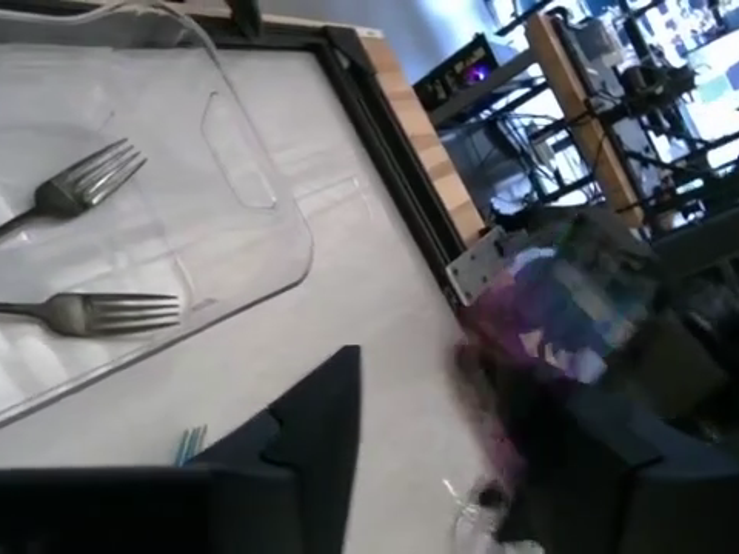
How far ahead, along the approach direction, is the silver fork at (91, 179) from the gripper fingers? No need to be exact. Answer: around 27 cm
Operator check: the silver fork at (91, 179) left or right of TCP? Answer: left
